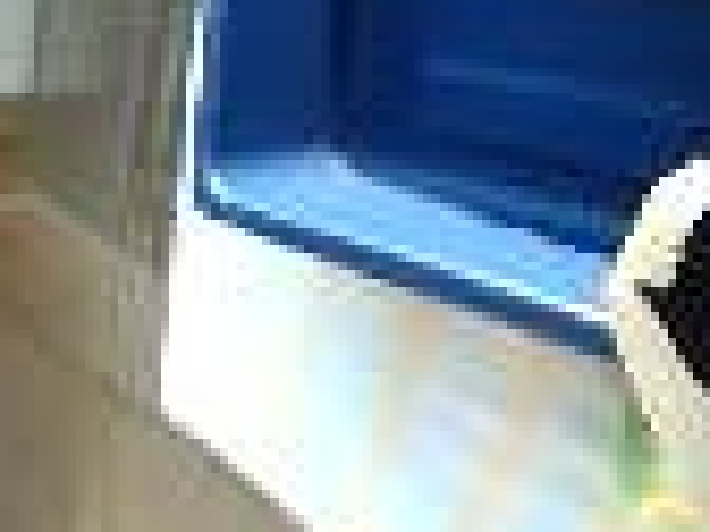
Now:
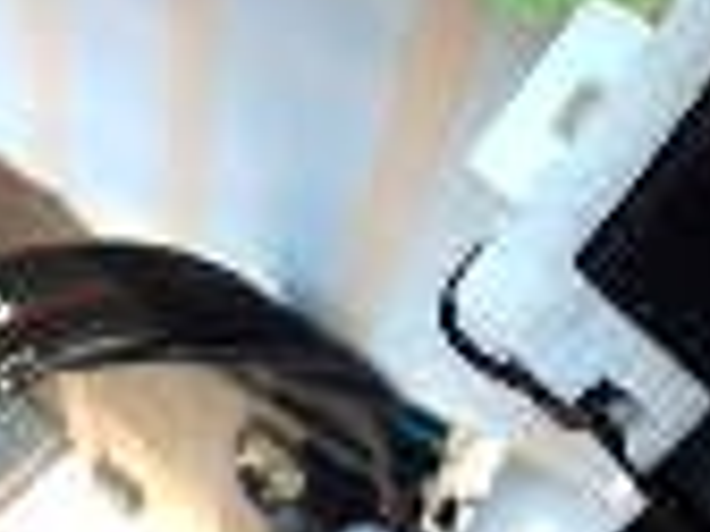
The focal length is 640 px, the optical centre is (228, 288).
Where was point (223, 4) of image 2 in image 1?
[519, 480]
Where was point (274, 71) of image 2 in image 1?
[539, 514]
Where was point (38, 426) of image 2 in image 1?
out of view
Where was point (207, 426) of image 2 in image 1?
out of view
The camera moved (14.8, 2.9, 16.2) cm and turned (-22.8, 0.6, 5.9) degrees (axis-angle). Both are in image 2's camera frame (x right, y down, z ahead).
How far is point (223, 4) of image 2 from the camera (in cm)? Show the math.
In image 1: (519, 480)
Lens distortion: too large to triangulate
Estimated depth ≈ 15.0 cm
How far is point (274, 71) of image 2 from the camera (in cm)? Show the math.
In image 1: (539, 514)
Lens distortion: too large to triangulate
Estimated depth ≈ 15.2 cm
